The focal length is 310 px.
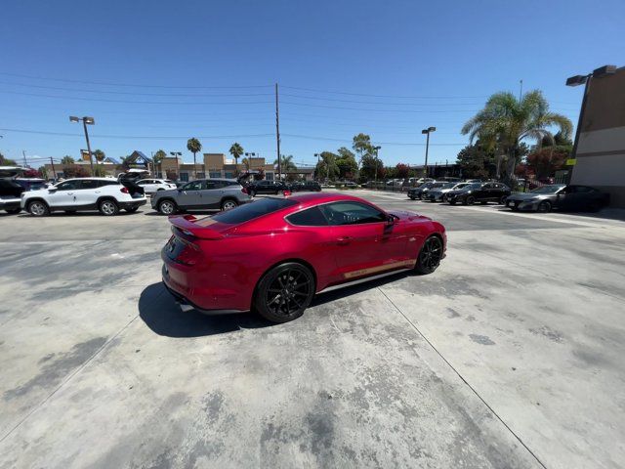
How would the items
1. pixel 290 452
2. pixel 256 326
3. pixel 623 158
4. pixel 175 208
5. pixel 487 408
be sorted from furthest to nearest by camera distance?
pixel 623 158 > pixel 175 208 > pixel 256 326 > pixel 487 408 > pixel 290 452

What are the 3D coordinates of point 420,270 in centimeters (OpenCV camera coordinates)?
(178, 59, 505)

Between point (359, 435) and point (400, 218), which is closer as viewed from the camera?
point (359, 435)

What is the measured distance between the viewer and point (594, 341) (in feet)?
10.3

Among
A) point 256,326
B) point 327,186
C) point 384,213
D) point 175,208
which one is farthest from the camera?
point 327,186

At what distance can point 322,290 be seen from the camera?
12.3 feet

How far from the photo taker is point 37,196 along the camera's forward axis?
39.2 feet

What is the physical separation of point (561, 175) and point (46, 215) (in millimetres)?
44845

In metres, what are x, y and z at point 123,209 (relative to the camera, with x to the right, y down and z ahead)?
(-8.38, -1.10, 13.54)

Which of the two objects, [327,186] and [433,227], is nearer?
[433,227]

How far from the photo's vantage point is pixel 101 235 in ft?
27.1

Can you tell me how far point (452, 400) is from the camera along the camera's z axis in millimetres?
2326

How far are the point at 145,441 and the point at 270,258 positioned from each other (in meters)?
1.76

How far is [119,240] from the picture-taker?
7.67m

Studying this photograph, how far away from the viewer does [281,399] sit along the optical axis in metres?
2.34

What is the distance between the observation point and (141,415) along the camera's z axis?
2182mm

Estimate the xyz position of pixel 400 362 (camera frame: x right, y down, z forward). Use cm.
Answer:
(81, 116, 279)

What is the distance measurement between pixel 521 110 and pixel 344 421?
1055 inches

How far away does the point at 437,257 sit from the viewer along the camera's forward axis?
5227mm

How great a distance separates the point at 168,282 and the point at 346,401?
2.31 meters

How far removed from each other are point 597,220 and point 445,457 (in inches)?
608

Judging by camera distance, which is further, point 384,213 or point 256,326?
point 384,213

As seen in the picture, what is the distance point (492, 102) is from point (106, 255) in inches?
1038
